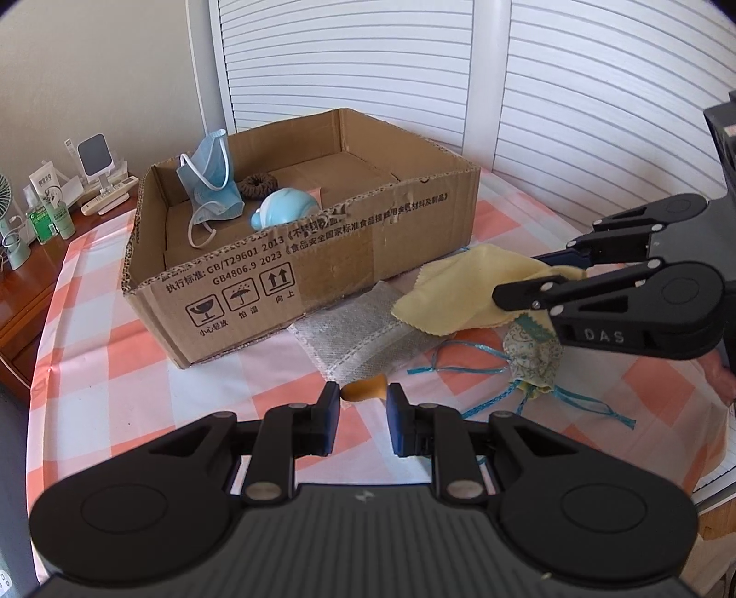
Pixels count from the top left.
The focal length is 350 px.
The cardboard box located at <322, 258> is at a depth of 20.8 centimeters.
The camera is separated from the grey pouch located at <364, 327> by 21.0 centimeters.
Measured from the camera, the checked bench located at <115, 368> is 20.8 centimeters away.
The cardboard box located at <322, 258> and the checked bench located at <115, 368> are 18.0 centimeters apart.
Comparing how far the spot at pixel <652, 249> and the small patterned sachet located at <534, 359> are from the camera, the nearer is the spot at pixel <652, 249>.
